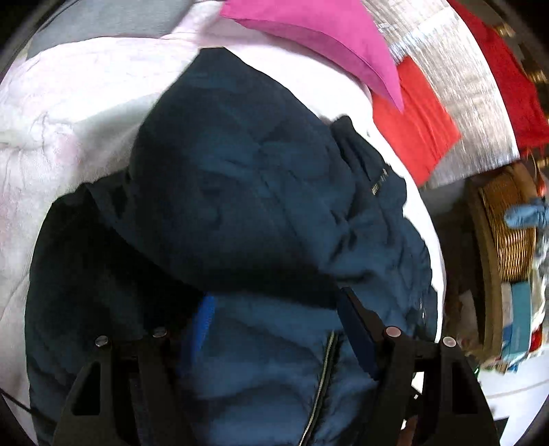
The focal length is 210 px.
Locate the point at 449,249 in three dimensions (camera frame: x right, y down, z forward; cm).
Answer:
(93.9, 7.8, 84.5)

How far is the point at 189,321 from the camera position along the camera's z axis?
0.079m

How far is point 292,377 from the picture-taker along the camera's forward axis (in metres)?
0.135

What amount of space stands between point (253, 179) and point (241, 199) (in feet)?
0.050

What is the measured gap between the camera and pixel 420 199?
574mm

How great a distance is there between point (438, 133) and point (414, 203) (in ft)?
1.186

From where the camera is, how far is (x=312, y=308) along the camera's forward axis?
13.3 cm

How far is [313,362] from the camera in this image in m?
0.154

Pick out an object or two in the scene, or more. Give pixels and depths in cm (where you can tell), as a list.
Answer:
- navy jacket (240, 206): 11.1 cm
- pale bedding (51, 120)

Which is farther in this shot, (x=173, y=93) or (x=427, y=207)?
(x=427, y=207)

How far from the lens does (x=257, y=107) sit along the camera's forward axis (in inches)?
5.21

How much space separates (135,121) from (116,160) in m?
0.040

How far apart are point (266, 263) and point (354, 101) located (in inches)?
14.97

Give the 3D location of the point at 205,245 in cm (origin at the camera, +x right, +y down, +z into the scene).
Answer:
(-3.4, 0.5, 9.9)

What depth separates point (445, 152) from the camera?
0.576 meters

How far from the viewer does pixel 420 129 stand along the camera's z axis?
521 millimetres

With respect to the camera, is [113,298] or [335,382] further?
[335,382]

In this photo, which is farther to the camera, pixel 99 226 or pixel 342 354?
pixel 342 354
